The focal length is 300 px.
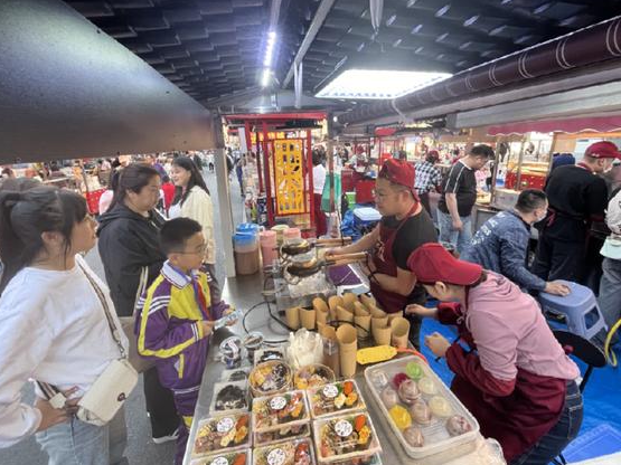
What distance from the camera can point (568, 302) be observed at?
269 centimetres

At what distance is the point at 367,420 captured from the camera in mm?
1189

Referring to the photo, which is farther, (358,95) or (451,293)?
(358,95)

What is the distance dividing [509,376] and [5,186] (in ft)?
8.39

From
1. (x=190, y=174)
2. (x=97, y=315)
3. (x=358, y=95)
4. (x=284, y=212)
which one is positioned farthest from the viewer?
(x=284, y=212)

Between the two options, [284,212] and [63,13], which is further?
[284,212]

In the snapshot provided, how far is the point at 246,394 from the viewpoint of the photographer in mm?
1379

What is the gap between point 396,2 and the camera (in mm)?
2011

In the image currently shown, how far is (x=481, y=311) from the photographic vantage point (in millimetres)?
1334

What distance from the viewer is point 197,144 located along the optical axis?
2.20 metres

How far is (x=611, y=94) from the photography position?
252cm

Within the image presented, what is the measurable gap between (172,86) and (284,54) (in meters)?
1.90

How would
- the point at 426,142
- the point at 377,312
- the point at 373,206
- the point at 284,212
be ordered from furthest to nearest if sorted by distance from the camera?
the point at 426,142, the point at 373,206, the point at 284,212, the point at 377,312

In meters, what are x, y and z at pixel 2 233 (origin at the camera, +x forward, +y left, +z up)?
(1.14, 1.14, 0.00)

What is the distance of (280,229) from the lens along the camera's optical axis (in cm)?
300

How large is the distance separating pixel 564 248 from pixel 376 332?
3.41m

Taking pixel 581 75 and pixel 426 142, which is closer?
pixel 581 75

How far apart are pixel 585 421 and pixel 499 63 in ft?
10.7

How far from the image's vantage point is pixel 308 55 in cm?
370

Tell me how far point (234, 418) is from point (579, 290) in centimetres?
337

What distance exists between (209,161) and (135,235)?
21044mm

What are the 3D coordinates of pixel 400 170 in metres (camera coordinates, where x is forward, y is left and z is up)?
(1.97, -0.60, 0.41)

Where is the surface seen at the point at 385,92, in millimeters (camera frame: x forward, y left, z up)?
(2392, -607, 1130)
